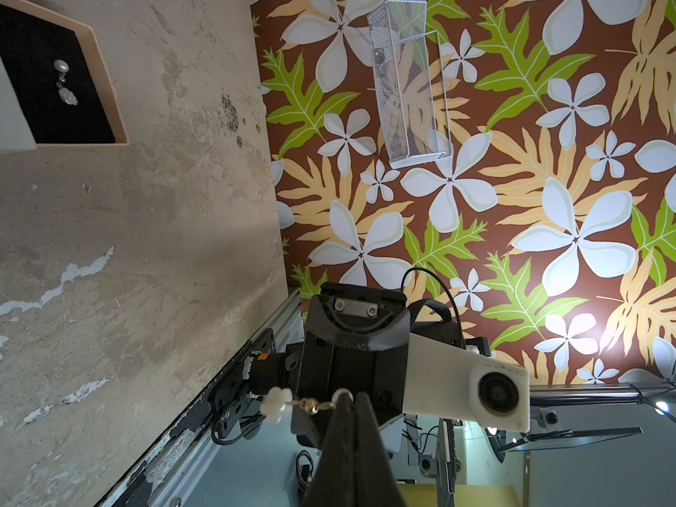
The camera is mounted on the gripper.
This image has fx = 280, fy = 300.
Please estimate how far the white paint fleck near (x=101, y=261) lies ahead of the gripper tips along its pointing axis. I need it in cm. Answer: Around 16.5 centimetres forward.
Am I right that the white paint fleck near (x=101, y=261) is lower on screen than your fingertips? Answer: No.
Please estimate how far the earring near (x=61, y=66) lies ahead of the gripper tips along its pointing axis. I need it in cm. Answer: Around 19.0 centimetres forward.
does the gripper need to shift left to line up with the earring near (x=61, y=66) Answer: yes
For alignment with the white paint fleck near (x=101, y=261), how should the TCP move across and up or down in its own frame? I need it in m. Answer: Go 0.233 metres to the left and 0.038 metres down.
